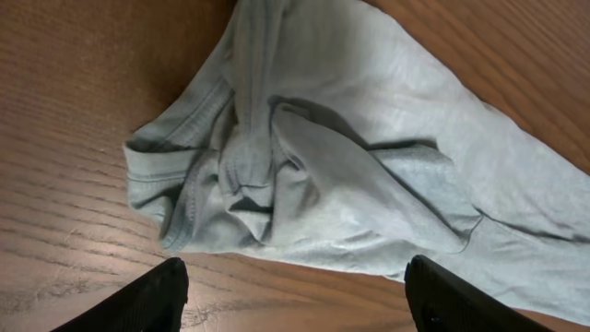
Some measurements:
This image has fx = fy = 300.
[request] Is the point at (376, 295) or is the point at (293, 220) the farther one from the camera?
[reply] the point at (376, 295)
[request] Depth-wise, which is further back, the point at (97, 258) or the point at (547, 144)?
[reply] the point at (547, 144)
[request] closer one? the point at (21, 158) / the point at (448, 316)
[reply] the point at (448, 316)
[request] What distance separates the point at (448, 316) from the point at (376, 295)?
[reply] roughly 18 centimetres
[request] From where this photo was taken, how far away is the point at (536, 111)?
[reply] roughly 28 centimetres
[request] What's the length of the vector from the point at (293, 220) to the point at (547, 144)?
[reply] roughly 27 centimetres
